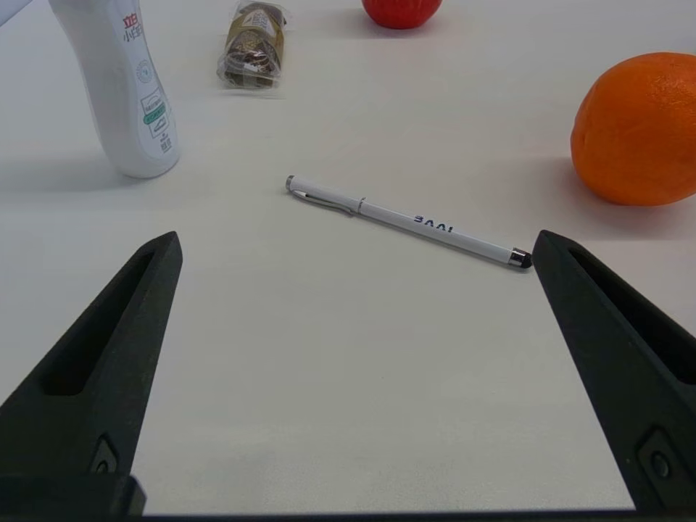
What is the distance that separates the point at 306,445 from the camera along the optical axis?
16.8 centimetres

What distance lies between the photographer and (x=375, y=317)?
0.685ft

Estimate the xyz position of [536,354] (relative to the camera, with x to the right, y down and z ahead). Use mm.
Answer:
(78, 39, 197)

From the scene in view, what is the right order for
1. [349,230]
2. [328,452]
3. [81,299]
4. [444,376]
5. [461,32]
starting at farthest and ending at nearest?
[461,32] > [349,230] > [81,299] > [444,376] > [328,452]

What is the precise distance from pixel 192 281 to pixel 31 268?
8.4 cm

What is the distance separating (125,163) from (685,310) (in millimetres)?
296

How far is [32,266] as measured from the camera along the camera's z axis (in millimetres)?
227

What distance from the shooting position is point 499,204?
26.5 cm

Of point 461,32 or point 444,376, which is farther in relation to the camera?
point 461,32

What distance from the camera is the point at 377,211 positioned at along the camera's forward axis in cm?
25.0

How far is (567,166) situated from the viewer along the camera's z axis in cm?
29.1

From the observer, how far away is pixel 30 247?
0.773 feet

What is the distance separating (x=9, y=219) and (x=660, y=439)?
0.300 metres

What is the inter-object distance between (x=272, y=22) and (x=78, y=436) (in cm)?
38.7

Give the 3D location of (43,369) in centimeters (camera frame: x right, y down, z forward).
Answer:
(-5.0, 1.8, 7.3)

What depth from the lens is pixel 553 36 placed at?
0.432 metres

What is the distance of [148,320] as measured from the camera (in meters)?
0.094

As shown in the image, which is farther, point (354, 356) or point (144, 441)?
point (354, 356)

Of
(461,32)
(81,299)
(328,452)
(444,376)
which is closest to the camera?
(328,452)

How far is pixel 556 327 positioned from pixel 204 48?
14.60 inches

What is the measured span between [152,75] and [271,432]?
19.5 cm

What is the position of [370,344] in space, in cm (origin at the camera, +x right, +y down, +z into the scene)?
(0.9, 3.6, 19.9)
